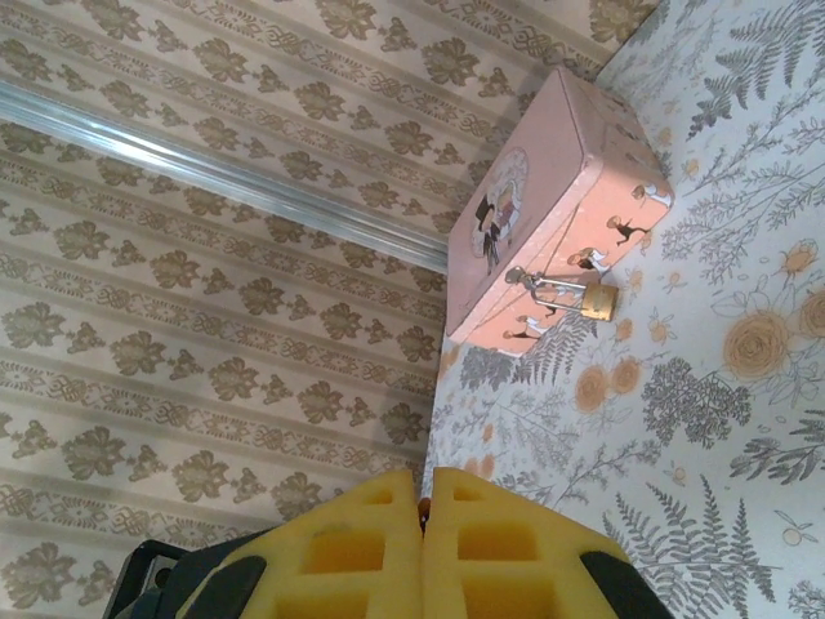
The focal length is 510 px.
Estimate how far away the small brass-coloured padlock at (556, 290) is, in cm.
44.1
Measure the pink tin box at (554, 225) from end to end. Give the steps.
Physical size ≈ 27.0 cm
Edges: (479, 344), (629, 109)
Apparent size = √((629 - 479)² + (344 - 109)²) = 279 px
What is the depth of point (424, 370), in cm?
86.8
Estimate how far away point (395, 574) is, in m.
0.061
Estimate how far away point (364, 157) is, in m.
0.787
